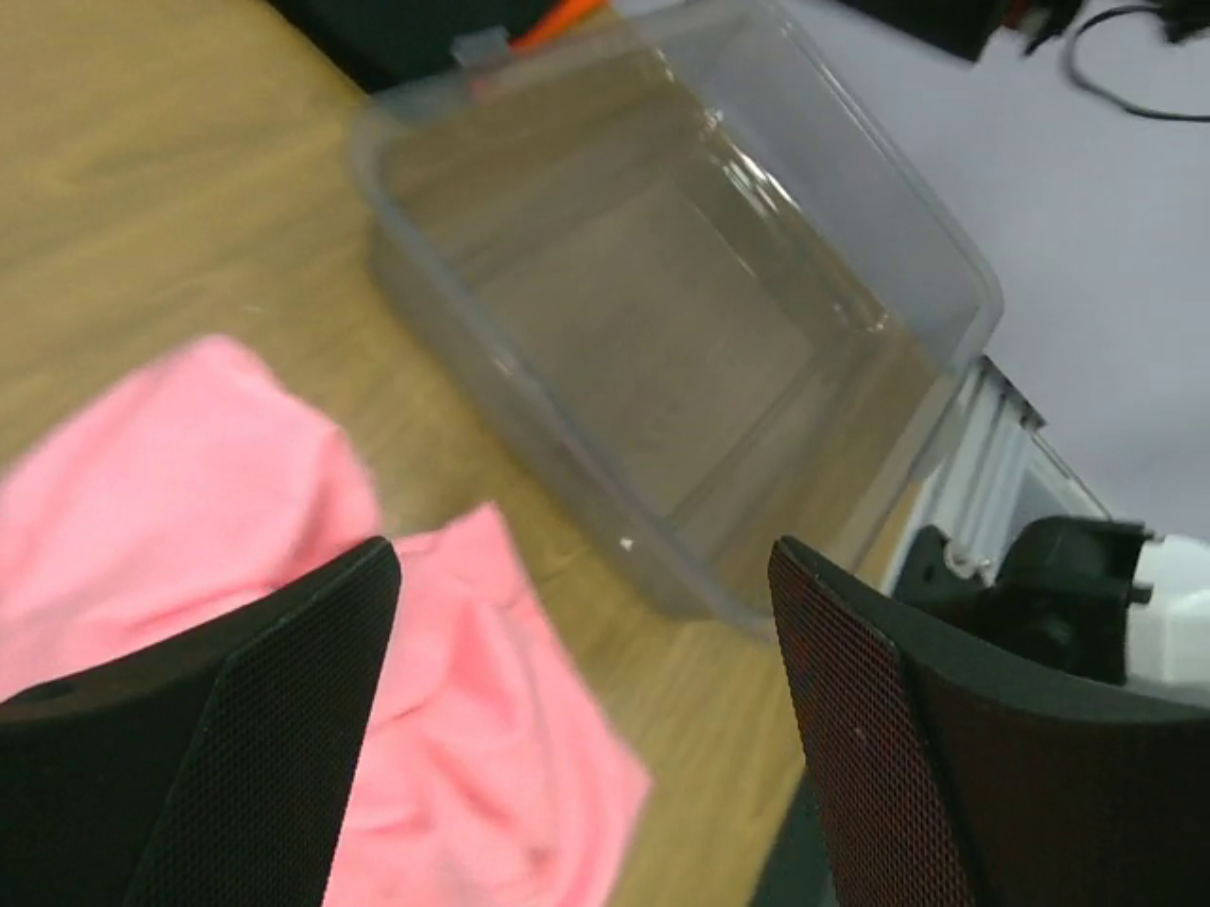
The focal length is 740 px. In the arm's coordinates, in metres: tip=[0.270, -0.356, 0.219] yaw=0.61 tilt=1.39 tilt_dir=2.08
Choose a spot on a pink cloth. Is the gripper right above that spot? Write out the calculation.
Pink cloth: at (199, 486)
Going straight down, the gripper lands at: (348, 699)
Offset right in the image ~ -0.073 m
Offset up in the image ~ 0.050 m
Image right, in the arm's axes = (cos(yaw), sin(yaw)) = (cos(0.61), sin(0.61)) = (0.820, 0.573)
Image up, in the arm's axes = (-sin(yaw), cos(yaw)) = (-0.573, 0.820)
Move = offset right * image right + offset up * image up = -0.073 * (0.820, 0.573) + 0.050 * (-0.573, 0.820) = (-0.089, -0.001) m
New position = tip + move = (0.270, -0.356) + (-0.089, -0.001) = (0.181, -0.357) m
Distance to move = sqrt((-0.089)**2 + (-0.001)**2) = 0.089 m
Lined up (within 0.02 m)? 0.089 >= 0.02, so no
